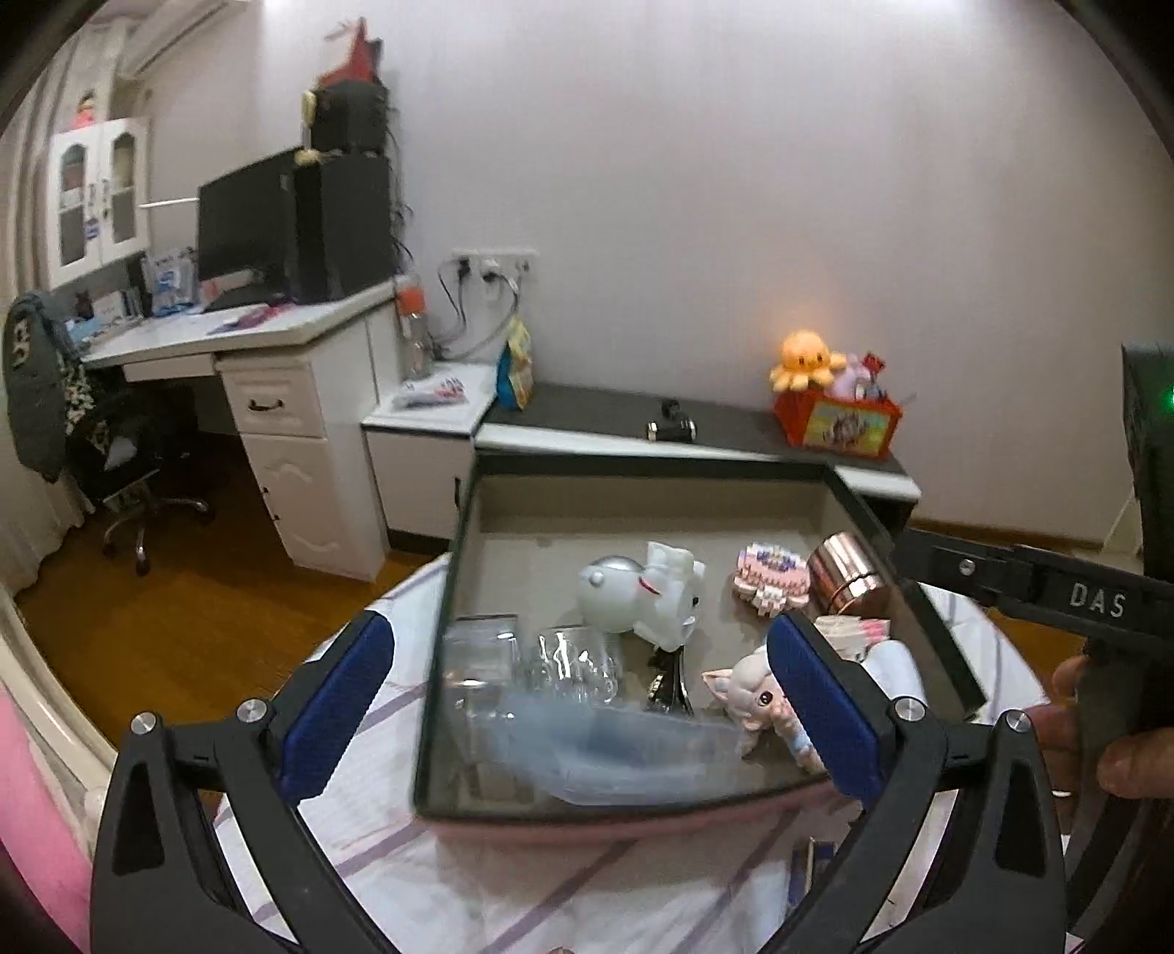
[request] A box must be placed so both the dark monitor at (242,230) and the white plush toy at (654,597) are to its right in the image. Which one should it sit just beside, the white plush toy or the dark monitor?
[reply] the dark monitor
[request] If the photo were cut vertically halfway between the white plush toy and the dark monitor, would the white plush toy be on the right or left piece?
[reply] right
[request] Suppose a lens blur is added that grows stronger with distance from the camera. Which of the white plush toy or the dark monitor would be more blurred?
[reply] the dark monitor
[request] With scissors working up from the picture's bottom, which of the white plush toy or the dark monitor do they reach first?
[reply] the white plush toy
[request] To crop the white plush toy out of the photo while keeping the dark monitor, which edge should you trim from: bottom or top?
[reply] bottom
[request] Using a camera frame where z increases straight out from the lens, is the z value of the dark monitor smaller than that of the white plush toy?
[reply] no
